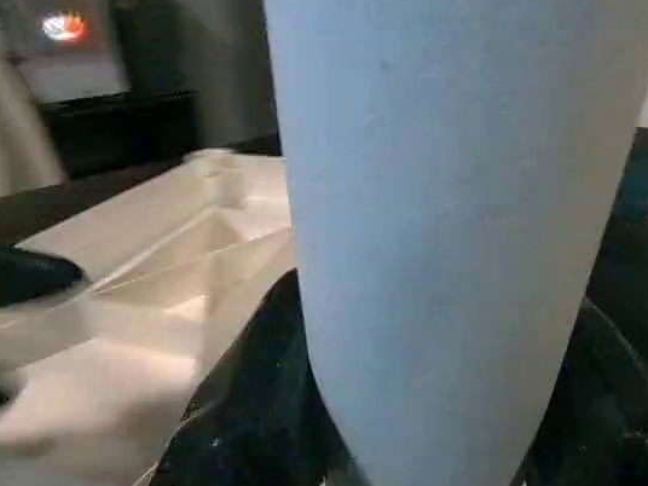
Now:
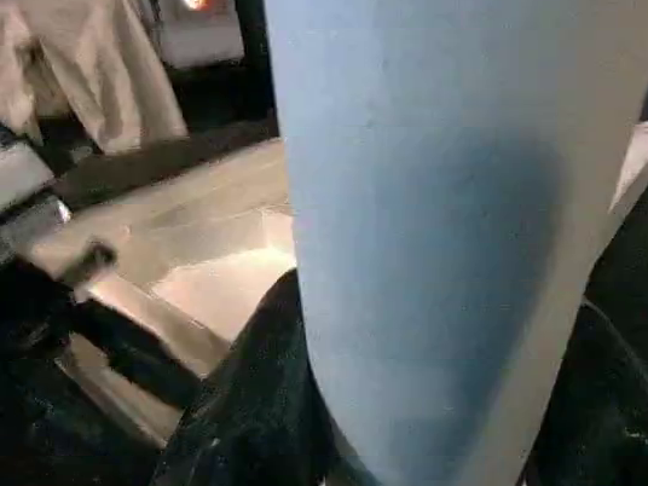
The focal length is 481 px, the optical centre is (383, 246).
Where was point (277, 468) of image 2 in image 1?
on the gripper
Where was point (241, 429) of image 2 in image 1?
on the gripper
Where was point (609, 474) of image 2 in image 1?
on the gripper
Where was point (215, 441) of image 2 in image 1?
on the gripper
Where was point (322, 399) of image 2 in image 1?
on the gripper
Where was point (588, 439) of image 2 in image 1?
on the gripper
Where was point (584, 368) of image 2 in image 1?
on the gripper
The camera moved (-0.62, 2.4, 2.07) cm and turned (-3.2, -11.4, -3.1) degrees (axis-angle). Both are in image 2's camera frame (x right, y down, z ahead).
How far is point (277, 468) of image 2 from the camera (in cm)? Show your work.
Same point in image 1: it moves with the camera, so can't triangulate
Depth by eye: about 6.2 cm
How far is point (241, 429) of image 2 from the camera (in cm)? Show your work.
Same point in image 1: it moves with the camera, so can't triangulate
Depth by eye: about 5.8 cm
